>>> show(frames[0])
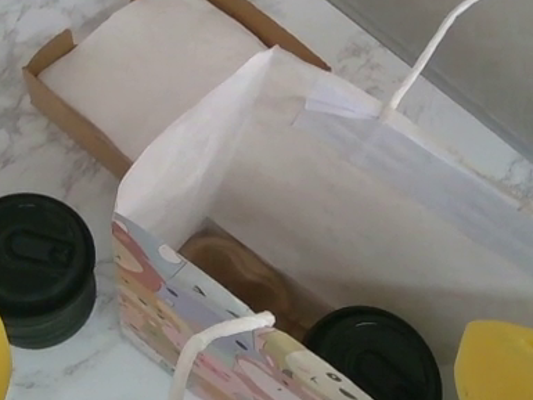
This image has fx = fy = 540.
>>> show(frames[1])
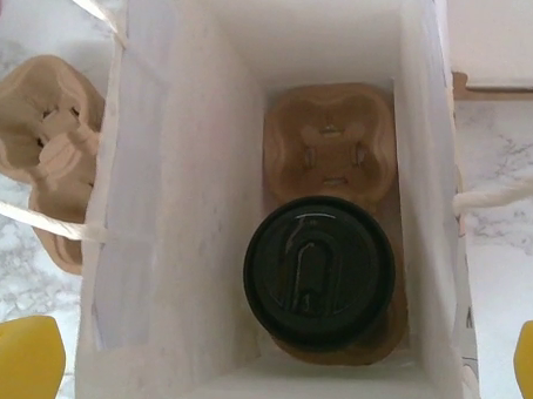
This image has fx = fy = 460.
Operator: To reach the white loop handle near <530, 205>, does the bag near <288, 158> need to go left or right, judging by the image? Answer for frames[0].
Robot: right
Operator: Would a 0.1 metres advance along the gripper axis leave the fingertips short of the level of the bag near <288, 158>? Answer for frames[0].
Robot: yep
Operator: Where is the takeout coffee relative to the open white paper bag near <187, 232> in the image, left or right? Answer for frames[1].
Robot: right
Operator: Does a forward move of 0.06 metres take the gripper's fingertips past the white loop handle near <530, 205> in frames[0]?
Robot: nope
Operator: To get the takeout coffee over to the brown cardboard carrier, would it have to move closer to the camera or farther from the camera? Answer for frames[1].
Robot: farther
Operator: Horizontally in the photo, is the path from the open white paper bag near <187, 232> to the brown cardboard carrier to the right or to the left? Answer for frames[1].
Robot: right
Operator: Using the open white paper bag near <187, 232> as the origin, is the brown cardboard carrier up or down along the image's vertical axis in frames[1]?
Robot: up
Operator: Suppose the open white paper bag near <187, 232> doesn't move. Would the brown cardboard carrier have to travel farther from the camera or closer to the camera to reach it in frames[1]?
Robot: closer
